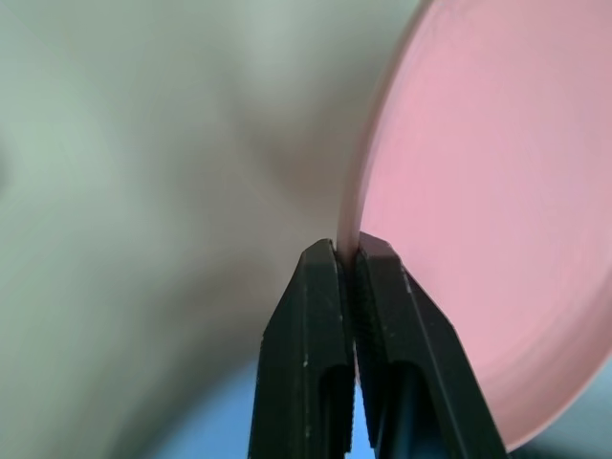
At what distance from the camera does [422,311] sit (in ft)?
0.223

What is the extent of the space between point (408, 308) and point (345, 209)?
2.9cm

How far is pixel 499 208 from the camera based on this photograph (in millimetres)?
135

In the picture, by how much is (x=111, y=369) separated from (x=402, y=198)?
0.391 feet

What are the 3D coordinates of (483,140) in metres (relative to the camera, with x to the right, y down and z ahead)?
(0.060, -0.029, 0.124)

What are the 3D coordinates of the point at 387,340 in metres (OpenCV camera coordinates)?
(0.014, 0.019, 0.063)

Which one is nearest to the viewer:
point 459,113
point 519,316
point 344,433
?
point 344,433

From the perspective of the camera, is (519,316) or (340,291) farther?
(519,316)

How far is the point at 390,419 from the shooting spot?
2.55 inches

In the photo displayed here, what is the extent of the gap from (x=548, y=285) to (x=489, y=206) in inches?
2.56

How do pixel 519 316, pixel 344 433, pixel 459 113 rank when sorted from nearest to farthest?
pixel 344 433, pixel 459 113, pixel 519 316

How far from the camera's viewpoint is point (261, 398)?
2.28 inches

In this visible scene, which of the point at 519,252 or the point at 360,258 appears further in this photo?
the point at 519,252

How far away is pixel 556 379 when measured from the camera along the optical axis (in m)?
0.174

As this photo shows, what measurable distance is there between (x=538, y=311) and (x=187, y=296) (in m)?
0.155

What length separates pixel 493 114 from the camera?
0.404 feet

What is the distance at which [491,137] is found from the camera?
0.412ft

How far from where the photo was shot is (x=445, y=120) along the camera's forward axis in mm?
113

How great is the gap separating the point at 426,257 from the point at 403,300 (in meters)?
0.057

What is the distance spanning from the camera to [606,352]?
18.0cm

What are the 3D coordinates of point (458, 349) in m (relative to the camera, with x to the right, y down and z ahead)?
(0.027, 0.021, 0.064)

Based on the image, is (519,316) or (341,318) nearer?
(341,318)

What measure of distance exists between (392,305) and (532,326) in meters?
0.135
